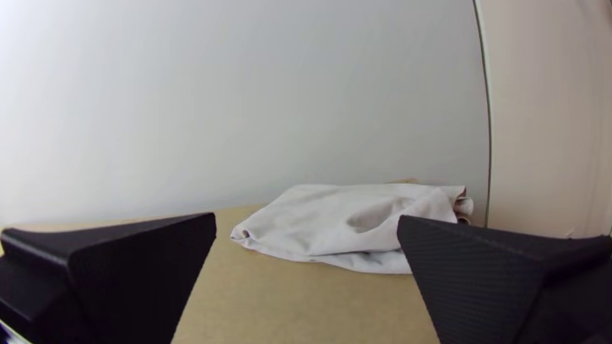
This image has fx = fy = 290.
### Which is the far one, pixel column 440, row 63 or the t-shirt at column 327, row 218?
Pixel column 440, row 63.

### For pixel column 303, row 249 and pixel column 183, row 324, how much farther from the camera is the first? Round it.
About 0.10 meters further away.

### From where this photo was taken, how far away is pixel column 78, row 141? Round it.
The depth is 0.52 meters.

### What's the distance from my viewpoint to pixel column 331, row 23? Round it.
Estimated at 0.52 meters.

### camera to pixel column 349, row 144 distance pls
Round it.
Close to 0.60 meters.

### What is the direct line distance between the t-shirt at column 327, row 218 and pixel column 303, row 249? Round it.
Approximately 0.06 meters.

### Give me the depth of pixel column 437, row 12. Round it.
The depth is 0.54 meters.

